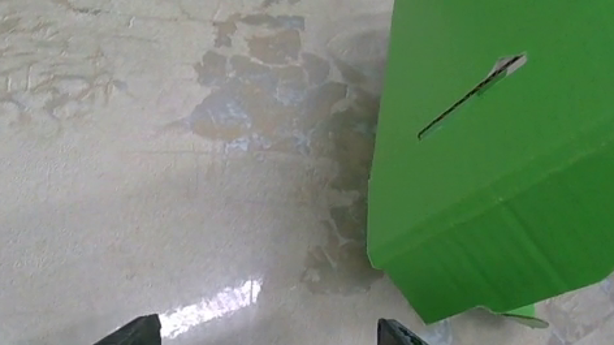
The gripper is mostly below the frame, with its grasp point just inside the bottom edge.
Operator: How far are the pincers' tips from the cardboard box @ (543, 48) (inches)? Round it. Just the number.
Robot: 4
